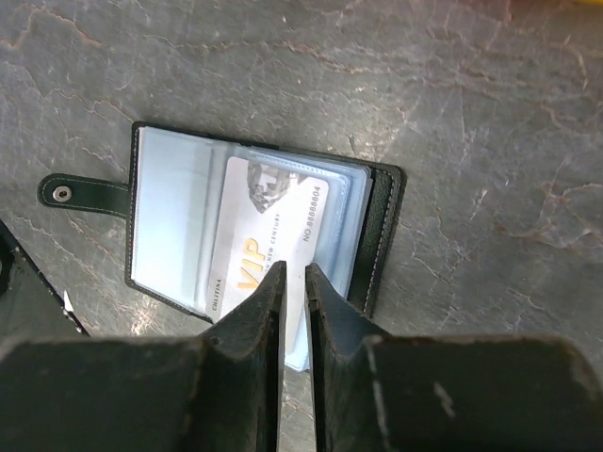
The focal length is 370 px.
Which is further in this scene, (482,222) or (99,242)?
(99,242)

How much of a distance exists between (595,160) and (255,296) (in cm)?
12.0

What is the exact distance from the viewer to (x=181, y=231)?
0.20 m

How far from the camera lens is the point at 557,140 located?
125 millimetres

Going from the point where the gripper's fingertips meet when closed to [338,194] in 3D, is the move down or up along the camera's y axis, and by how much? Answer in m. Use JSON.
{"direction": "up", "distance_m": 0.031}

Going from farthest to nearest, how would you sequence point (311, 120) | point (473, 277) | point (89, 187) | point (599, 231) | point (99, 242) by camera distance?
point (99, 242), point (89, 187), point (311, 120), point (473, 277), point (599, 231)

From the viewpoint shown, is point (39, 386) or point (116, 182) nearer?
point (39, 386)

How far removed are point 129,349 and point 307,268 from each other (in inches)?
4.19

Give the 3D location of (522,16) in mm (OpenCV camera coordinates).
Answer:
(77, -73, 126)

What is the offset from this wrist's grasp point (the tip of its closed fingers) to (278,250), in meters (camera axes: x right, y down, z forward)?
(-0.008, -0.007, 0.023)

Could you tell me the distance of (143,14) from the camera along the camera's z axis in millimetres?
207

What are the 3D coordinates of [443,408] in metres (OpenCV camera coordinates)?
(0.012, 0.015, 0.030)

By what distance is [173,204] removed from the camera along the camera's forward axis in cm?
20.4

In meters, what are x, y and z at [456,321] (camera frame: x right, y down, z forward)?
(0.063, 0.038, 0.149)

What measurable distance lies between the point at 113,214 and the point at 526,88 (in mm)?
228

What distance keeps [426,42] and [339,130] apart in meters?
0.05

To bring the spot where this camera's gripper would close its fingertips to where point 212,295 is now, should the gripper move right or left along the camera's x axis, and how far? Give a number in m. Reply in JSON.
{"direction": "left", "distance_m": 0.045}

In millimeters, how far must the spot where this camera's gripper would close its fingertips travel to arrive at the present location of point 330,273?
21

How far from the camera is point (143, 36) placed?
0.685 ft

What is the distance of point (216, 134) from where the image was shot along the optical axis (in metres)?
0.19

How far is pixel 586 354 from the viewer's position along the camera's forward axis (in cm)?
12.9

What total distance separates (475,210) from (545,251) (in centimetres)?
2.8

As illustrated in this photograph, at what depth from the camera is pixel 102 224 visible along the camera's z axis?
248mm

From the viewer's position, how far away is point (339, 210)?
0.16 metres

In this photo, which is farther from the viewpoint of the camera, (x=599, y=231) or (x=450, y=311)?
(x=450, y=311)

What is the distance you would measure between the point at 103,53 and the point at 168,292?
153mm

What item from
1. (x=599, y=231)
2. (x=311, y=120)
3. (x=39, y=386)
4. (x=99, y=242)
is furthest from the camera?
(x=99, y=242)
